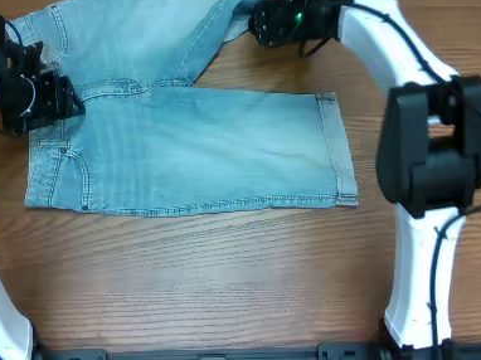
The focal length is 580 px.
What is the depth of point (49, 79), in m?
0.843
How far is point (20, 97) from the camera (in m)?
0.799
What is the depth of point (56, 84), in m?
0.839
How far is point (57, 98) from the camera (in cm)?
83.1
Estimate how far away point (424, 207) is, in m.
0.569
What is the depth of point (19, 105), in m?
0.803
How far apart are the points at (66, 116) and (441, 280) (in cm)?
53.8
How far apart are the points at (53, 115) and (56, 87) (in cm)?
4.1
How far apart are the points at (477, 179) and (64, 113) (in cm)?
54.7
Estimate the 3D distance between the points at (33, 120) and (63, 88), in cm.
6.4
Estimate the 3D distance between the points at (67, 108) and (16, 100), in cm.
7.8
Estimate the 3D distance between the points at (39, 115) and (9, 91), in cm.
7.2
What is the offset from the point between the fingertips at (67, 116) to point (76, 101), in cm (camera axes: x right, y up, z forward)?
2.1, 2.3, -3.3
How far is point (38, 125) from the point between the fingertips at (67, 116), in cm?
8.5
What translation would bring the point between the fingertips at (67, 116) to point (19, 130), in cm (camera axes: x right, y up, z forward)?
-6.2, -2.3, -5.6
